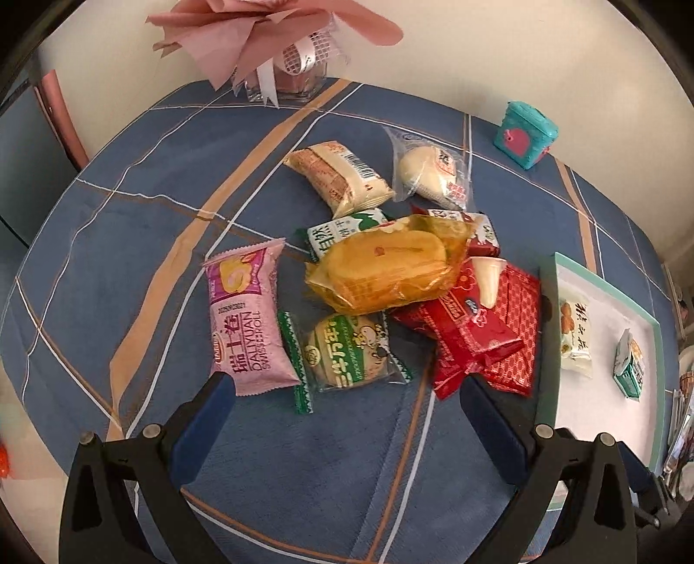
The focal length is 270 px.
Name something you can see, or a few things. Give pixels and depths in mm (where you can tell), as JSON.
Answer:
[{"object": "pudding cup", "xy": [487, 282], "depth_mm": 177}, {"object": "tabletop", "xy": [129, 242], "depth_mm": 203}, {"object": "white nut snack pack", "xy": [572, 339], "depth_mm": 169}, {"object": "green biscuit pack", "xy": [628, 369]}]

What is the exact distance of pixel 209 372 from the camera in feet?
0.539

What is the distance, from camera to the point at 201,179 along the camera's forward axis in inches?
9.41

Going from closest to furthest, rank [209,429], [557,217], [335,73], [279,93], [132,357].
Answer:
1. [209,429]
2. [132,357]
3. [557,217]
4. [279,93]
5. [335,73]

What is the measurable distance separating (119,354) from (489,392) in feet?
0.831

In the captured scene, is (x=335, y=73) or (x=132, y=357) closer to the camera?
(x=132, y=357)

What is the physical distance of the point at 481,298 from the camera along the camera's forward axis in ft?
0.591

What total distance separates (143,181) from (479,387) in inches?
15.26

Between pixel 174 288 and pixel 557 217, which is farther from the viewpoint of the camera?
pixel 557 217

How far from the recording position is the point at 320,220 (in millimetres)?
222

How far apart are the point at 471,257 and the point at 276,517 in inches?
8.83

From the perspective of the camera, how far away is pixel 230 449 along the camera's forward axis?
0.473 ft

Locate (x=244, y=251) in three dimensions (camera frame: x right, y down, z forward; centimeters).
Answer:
(-6.9, -3.2, 17.2)

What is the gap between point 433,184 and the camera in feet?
0.707

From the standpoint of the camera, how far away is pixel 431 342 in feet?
0.605

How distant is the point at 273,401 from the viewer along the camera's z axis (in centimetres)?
16.1

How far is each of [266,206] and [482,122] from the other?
0.399 metres

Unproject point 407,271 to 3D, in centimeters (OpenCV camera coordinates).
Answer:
(3.3, -1.4, 14.0)
